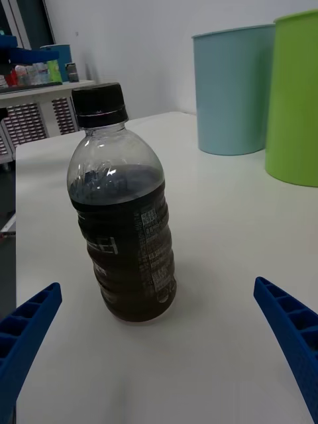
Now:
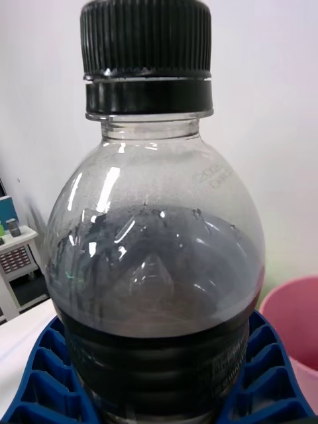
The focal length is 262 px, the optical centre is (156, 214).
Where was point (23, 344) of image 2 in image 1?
hidden
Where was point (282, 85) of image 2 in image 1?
out of view
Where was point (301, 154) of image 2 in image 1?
out of view
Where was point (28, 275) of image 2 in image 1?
hidden
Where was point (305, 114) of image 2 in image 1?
out of view
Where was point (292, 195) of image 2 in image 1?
out of view
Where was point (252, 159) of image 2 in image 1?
out of view
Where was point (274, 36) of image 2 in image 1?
out of view
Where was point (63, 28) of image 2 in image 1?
out of view
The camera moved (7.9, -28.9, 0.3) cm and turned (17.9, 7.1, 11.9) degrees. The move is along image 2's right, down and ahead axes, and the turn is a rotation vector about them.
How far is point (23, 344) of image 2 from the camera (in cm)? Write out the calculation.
Match in image 1: hidden, so can't triangulate
Depth by eye ≈ 73.8 cm
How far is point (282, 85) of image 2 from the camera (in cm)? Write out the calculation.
Match in image 1: out of view, so can't triangulate
Depth by eye ≈ 33.7 cm
